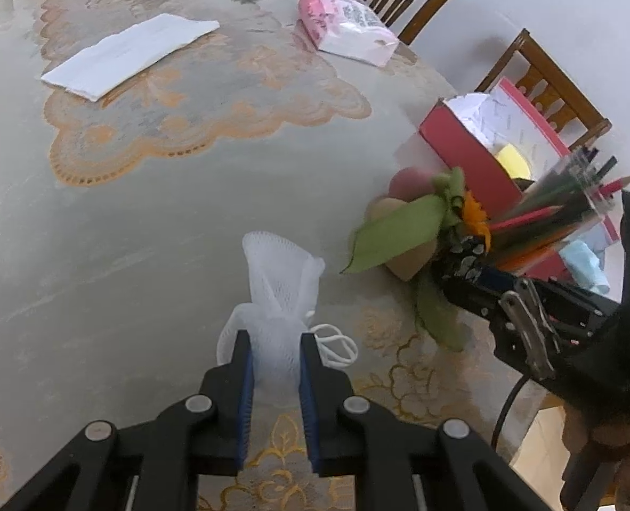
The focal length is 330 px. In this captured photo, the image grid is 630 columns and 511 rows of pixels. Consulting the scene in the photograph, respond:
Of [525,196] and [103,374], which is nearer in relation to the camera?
[103,374]

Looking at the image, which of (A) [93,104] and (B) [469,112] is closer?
(A) [93,104]

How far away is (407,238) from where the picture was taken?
0.18 metres

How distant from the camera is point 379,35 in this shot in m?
0.34

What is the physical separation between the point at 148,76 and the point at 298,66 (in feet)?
0.52

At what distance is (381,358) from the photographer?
0.19 meters

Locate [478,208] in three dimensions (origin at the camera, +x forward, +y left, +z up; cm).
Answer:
(21.8, -12.1, 3.4)

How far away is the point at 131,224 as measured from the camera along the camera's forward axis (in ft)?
0.54

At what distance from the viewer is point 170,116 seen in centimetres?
21.2

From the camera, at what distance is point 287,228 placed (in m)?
0.21

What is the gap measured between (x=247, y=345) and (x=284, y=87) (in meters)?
0.26

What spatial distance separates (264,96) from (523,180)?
268mm

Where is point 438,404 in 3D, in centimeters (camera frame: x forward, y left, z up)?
(19.1, -8.5, -9.8)

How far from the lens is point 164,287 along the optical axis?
15.9 centimetres

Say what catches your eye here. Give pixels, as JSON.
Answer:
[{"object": "lace-covered table", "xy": [98, 240]}, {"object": "white mesh pouch", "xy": [279, 288]}]

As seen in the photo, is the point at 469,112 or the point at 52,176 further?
the point at 469,112

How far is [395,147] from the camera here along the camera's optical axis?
0.977 feet

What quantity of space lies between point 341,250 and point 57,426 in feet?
0.64
